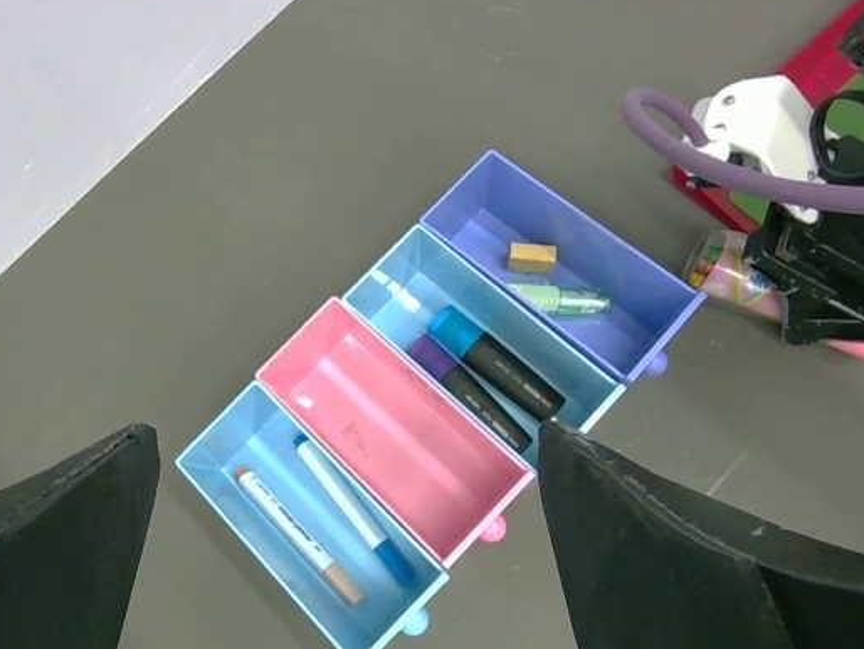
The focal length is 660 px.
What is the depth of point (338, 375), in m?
0.484
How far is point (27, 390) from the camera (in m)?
0.523
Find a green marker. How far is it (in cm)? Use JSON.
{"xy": [557, 301], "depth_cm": 46.3}
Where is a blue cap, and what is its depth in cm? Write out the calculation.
Pixel: (453, 328)
Edge pixels: (435, 316), (472, 346)
Span in the image = √((472 − 435)² + (346 − 316)²) = 48 px
True span ≈ 3.3 cm
Depth = focal length × true span ÷ span in the image = 660 × 3.3 ÷ 48 = 45.4 cm
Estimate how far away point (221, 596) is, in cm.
45.6
